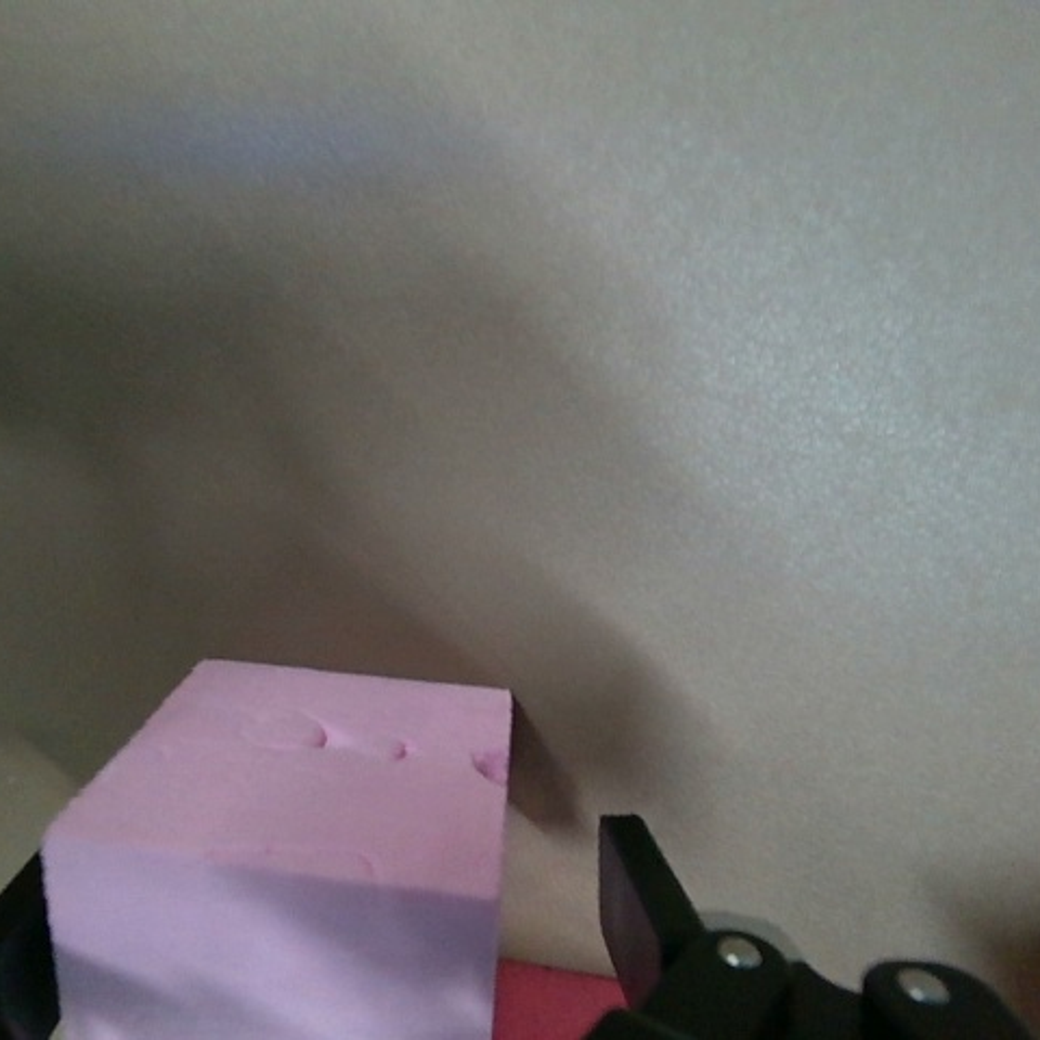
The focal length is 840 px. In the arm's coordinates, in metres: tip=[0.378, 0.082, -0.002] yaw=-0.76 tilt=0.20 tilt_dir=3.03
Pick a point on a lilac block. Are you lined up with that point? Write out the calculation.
Lilac block: pixel (278, 872)
Where the gripper would land: (359, 815)
Offset right in the picture ≈ 0.004 m
Offset up in the picture ≈ 0.032 m (measured in the arm's xy plane; from this camera angle, the point appears below the landing spot)
Picture right, in the arm's axes = (cos(yaw), sin(yaw)) = (cos(-0.76), sin(-0.76)) = (0.725, -0.689)
Picture up, in the arm's axes = (-sin(yaw), cos(yaw)) = (0.689, 0.725)
Move = offset right × picture right + offset up × picture up = 0.004 × (0.725, -0.689) + 0.032 × (0.689, 0.725) = (0.025, 0.020) m
Goal = tip + move = (0.378, 0.082) + (0.025, 0.020) = (0.403, 0.102) m
Distance to move = √(0.025² + 0.020²) = 0.032 m
Lined up (within 0.02 m)? 0.032 ≥ 0.02, so no
